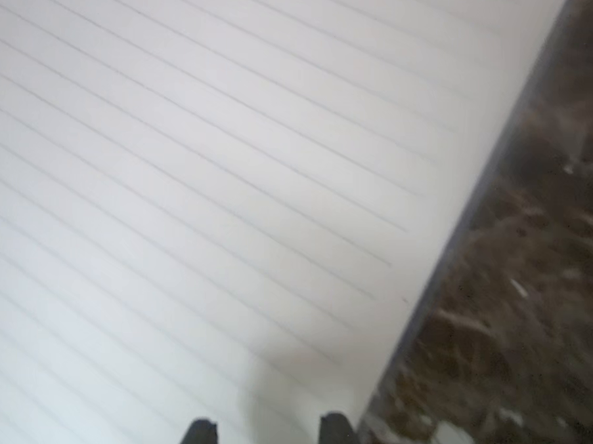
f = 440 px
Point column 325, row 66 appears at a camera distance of 12 cm.
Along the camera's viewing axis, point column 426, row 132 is 12 cm out.
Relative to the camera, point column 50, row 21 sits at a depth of 12 cm.
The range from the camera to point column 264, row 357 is 12 cm.
